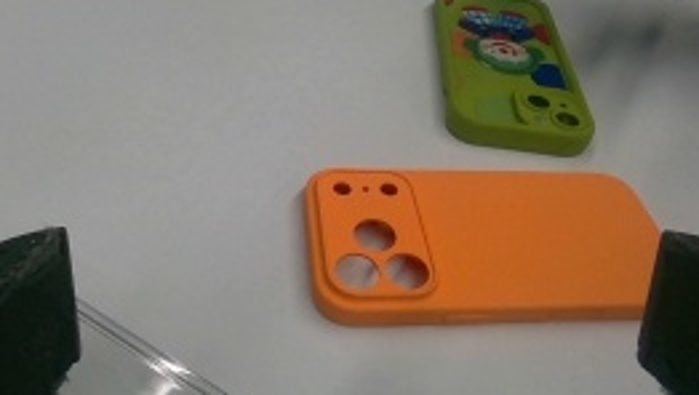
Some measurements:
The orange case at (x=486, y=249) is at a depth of 0.24 meters.
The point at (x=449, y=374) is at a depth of 0.21 meters.
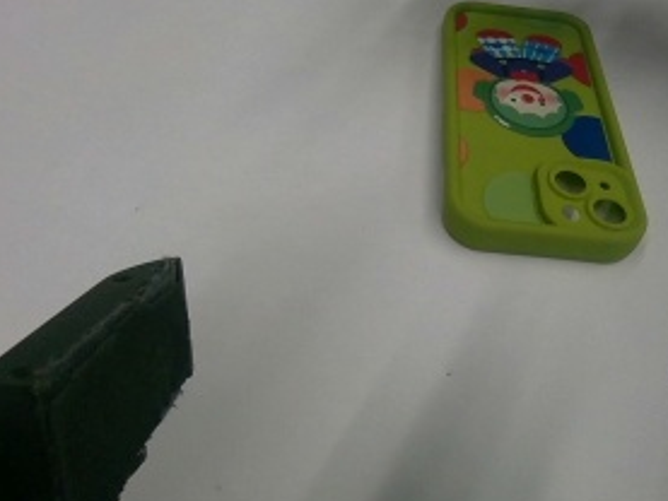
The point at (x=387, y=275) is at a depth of 0.18 meters.
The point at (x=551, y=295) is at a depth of 0.18 meters.
